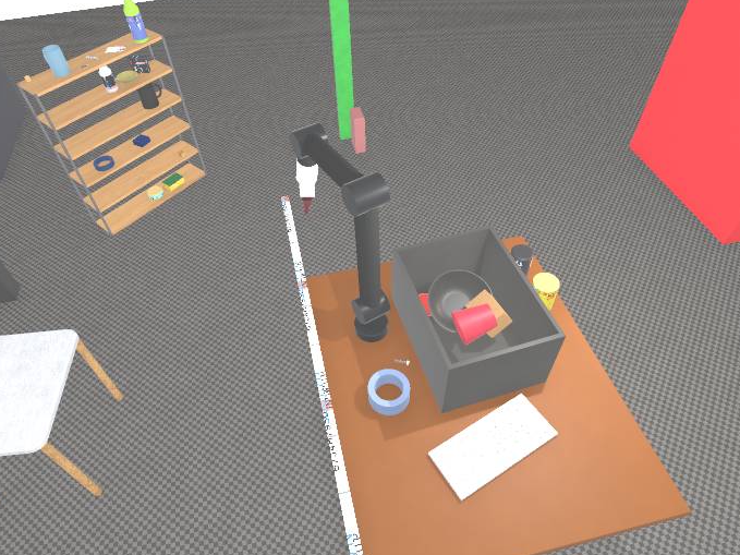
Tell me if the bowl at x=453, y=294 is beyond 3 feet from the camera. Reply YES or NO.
YES.

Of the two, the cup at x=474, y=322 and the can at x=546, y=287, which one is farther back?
The can.

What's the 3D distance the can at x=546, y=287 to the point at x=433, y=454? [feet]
1.9 feet.

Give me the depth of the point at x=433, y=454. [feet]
4.3 feet.

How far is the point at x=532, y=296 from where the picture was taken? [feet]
4.5 feet.

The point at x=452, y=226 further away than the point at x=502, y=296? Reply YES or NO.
YES.

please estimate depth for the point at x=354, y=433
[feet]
4.5 feet.

